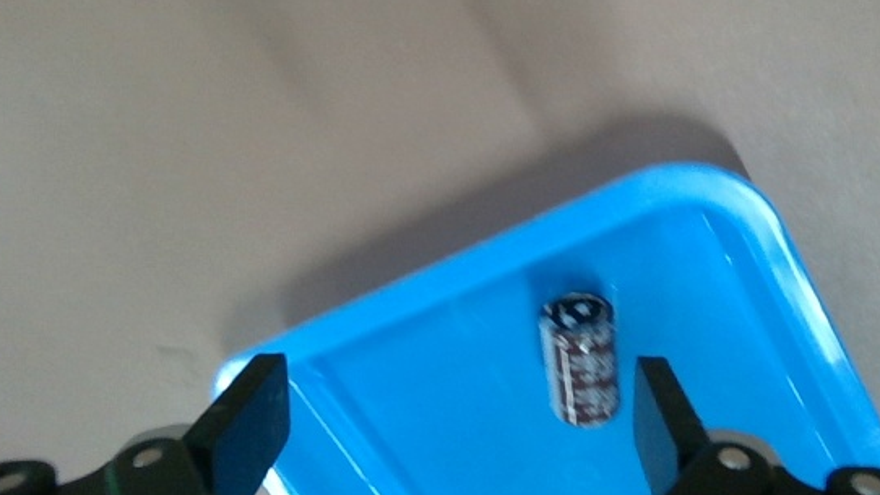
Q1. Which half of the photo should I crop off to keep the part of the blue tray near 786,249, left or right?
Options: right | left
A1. left

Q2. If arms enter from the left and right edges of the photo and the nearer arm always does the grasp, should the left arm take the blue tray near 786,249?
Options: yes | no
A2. no

